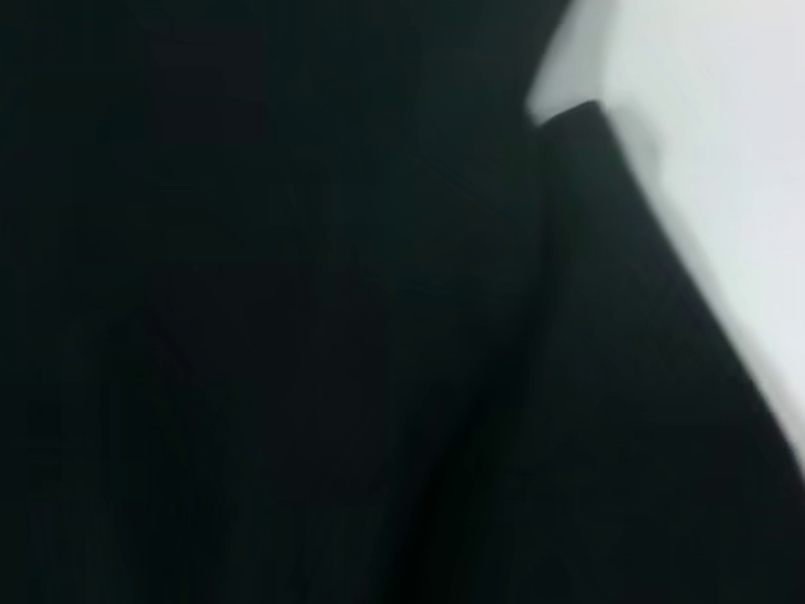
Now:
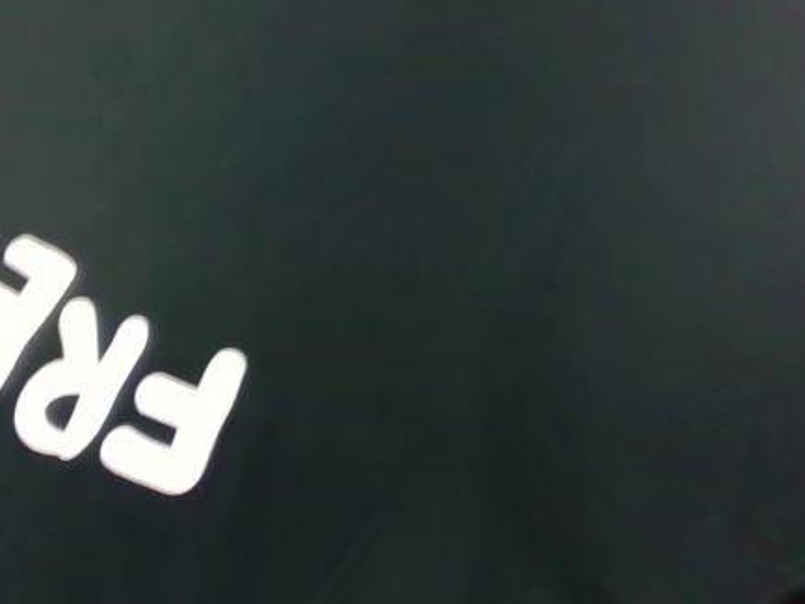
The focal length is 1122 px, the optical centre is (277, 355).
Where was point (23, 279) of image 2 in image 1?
out of view
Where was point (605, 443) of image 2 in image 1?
[223, 317]
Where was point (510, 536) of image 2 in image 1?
[163, 467]
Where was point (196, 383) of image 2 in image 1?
out of view
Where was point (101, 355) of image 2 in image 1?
out of view
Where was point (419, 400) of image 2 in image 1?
[27, 360]
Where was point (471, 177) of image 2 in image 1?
[1, 85]
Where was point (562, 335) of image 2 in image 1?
[144, 217]
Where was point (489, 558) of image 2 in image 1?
[150, 502]
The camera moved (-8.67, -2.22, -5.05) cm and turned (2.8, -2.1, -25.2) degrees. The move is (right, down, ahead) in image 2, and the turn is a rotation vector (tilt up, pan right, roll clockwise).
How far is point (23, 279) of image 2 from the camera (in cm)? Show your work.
Match in image 1: out of view, so can't triangulate
Estimated depth ≈ 38.0 cm
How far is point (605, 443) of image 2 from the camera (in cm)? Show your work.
Match in image 1: (223, 317)
Lens distortion: small
Corrected for the turn = (223, 317) rotated by (-2.8, 2.1, 25.2) degrees = (272, 360)
Shift in x = 272 − 605 = -333 px
Pixels from centre = 272 − 277 = -5 px
Depth = (focal length × move right − pixels from centre × move ahead) ÷ shift = (1122 × (-8.67) − (-5) × (-5.05)) ÷ (-333) = (-9727.74 − 25.25) ÷ (-333) = -9752.99 ÷ (-333) = 29.3 cm
